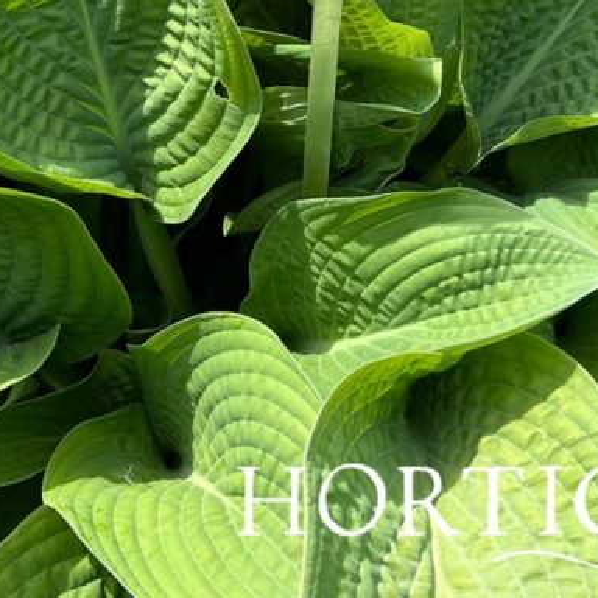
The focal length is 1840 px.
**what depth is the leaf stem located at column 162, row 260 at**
92.9 cm

